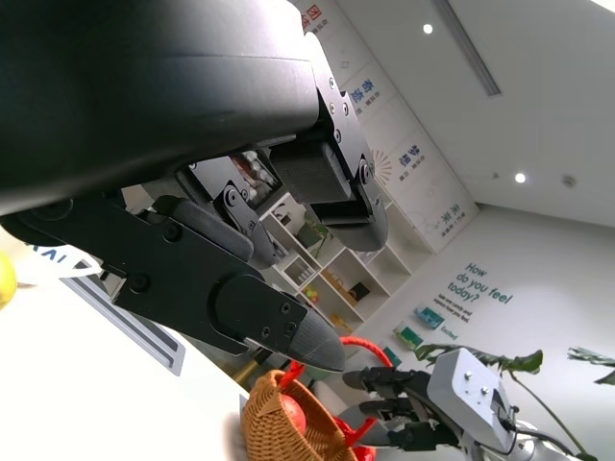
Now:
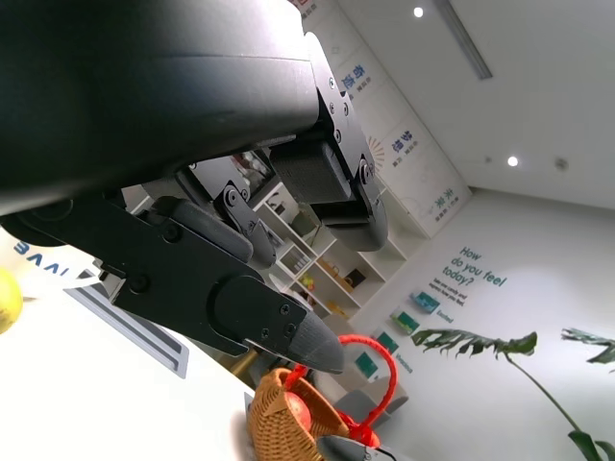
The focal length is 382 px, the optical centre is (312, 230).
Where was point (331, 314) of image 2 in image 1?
[333, 327]
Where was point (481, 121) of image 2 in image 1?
[489, 137]
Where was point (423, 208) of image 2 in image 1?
[429, 223]
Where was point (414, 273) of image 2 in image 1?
[419, 288]
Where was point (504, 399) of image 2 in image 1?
hidden
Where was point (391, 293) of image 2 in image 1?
[395, 308]
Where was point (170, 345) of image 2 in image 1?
[167, 343]
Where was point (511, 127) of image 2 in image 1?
[519, 143]
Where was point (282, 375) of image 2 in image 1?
[277, 376]
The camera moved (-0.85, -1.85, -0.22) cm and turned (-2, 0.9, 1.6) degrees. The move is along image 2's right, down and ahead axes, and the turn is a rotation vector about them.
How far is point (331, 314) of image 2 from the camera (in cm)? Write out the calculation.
Same point in image 1: (333, 327)
Lens distortion: small
Corrected for the turn = (333, 327) rotated by (2, -0.9, -1.6) degrees = (329, 312)
Shift in x = 329 - 331 = -2 px, too small to triangulate
Depth by eye ~ 407.6 cm
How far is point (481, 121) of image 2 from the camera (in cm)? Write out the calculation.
Same point in image 1: (489, 137)
Lens distortion: small
Corrected for the turn = (489, 137) rotated by (2, -0.9, -1.6) degrees = (481, 119)
Shift in y = 119 - 121 = -2 px, too small to triangulate
Depth by eye ~ 318.9 cm
